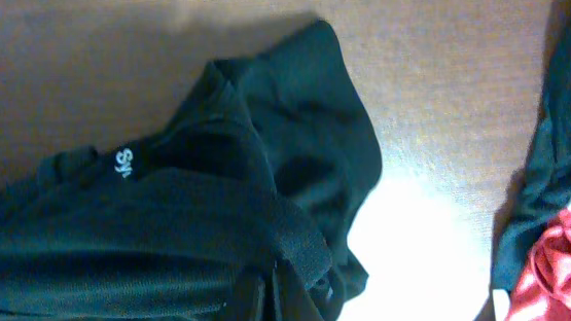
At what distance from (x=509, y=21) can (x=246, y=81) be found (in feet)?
0.783

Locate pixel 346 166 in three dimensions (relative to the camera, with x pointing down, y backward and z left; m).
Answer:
(0.005, -0.278, -0.049)

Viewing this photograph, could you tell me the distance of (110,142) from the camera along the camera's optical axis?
262 millimetres

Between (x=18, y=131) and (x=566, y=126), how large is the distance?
0.465 meters

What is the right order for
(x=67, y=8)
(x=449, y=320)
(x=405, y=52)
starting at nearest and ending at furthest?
1. (x=67, y=8)
2. (x=405, y=52)
3. (x=449, y=320)

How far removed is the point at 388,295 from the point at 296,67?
0.234 meters

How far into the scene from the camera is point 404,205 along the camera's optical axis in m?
0.316

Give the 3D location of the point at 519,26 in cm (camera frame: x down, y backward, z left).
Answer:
(-11.8, -29.9, -20.4)

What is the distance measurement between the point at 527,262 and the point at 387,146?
0.188 metres

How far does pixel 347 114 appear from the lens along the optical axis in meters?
0.283

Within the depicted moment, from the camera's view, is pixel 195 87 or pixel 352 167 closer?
pixel 195 87

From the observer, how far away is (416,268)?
13.01 inches

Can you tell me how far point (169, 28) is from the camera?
0.832ft

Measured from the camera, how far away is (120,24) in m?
0.247

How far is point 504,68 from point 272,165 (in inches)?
8.93

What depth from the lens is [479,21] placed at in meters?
0.293

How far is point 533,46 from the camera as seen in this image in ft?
1.001

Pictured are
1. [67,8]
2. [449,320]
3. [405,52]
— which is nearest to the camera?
[67,8]

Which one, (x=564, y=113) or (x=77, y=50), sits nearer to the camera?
(x=77, y=50)

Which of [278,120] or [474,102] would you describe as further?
[474,102]

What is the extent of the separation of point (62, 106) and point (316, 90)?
0.663ft

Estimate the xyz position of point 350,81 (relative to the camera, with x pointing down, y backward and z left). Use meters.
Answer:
(-0.066, -0.283, -0.054)

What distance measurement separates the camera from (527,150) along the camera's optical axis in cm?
32.4
